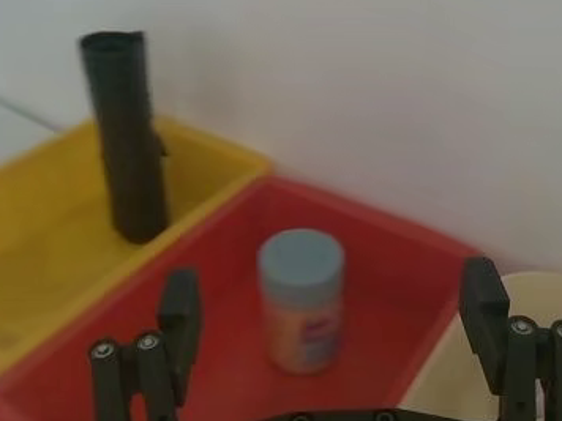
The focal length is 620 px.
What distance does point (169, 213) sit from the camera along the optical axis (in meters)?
0.503

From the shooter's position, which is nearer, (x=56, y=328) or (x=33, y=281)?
(x=56, y=328)

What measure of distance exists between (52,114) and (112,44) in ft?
0.893

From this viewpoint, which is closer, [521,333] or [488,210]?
[521,333]

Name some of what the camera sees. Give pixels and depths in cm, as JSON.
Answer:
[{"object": "red bin", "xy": [395, 308], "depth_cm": 43.0}]

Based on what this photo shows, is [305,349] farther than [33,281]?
No

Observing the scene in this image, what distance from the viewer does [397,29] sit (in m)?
0.358

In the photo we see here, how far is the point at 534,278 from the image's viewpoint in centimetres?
35.4

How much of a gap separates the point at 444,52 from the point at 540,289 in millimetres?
147

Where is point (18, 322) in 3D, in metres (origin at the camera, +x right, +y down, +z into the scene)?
(-0.179, 0.076, 0.440)

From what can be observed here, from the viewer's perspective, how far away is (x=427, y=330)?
415 mm

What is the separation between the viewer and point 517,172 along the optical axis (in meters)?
0.356

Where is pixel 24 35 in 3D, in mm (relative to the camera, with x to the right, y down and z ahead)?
(-259, -177, 621)

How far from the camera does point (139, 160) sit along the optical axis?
1.484 ft

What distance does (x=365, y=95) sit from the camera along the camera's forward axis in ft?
1.296

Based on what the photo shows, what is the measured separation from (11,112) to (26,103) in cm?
2.0

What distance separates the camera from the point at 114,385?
0.146 meters

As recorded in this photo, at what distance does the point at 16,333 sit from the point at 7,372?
118 millimetres
